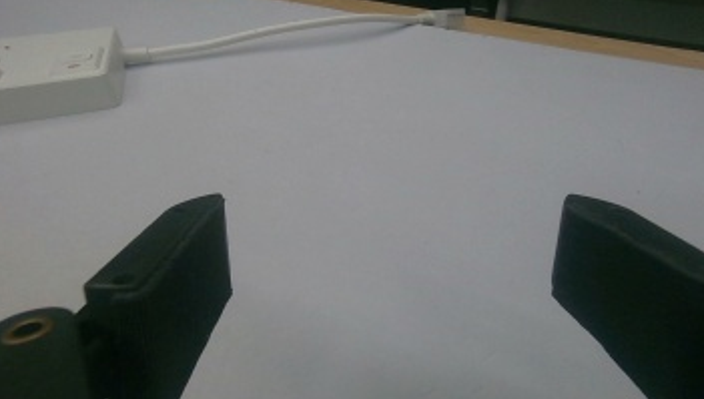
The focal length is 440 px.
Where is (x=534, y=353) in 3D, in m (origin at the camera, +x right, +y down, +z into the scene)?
(0.065, 0.055, 0.157)

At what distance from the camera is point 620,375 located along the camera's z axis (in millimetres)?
152

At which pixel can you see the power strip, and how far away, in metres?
(7, 75), 0.267 metres

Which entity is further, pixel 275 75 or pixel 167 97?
pixel 275 75

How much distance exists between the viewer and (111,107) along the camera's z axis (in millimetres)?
282

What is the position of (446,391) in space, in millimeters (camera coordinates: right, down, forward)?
(31, 64, 147)

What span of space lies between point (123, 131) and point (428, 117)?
0.619 feet

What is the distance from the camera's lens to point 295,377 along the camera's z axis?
0.491 ft

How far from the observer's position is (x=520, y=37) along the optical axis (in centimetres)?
40.6

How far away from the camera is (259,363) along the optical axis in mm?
153

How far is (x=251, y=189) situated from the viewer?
22.3cm

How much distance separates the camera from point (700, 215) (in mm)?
212

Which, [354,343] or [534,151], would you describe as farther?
[534,151]

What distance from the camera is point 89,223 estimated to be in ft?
0.665

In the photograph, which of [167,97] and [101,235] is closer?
[101,235]

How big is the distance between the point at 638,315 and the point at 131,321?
83mm

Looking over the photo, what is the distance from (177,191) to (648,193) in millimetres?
240

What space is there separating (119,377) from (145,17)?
1.440 ft
